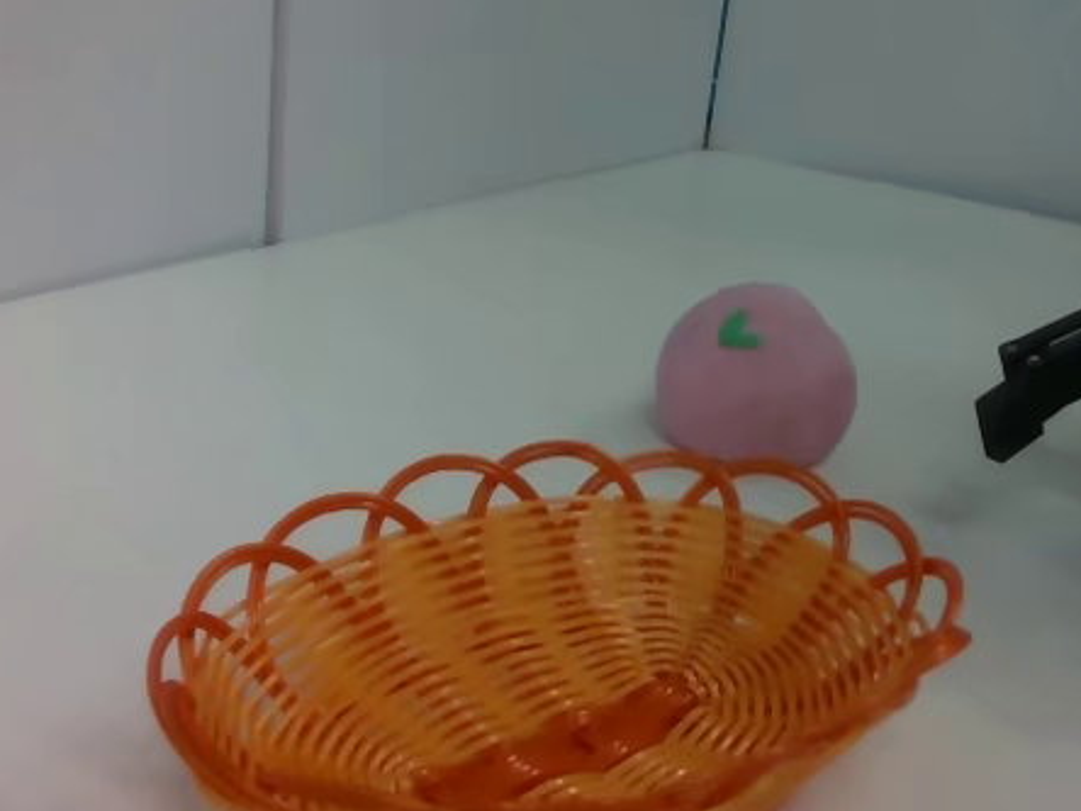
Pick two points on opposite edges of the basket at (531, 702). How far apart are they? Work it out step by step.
Real size ≈ 15.7 cm
Edge pixels: (161, 725), (958, 625)
Apparent size = √((958 - 161)² + (725 - 625)²) = 803 px
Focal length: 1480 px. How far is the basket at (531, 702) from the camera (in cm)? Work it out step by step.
Distance = focal length · real size / apparent size = 1480 · 15.7 / 803 = 28.9 cm
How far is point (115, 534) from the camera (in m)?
0.38
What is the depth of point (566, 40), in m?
0.77
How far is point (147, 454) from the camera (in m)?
0.43
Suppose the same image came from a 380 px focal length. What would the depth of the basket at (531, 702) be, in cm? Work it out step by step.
Distance = focal length · real size / apparent size = 380 · 15.7 / 803 = 7.4 cm
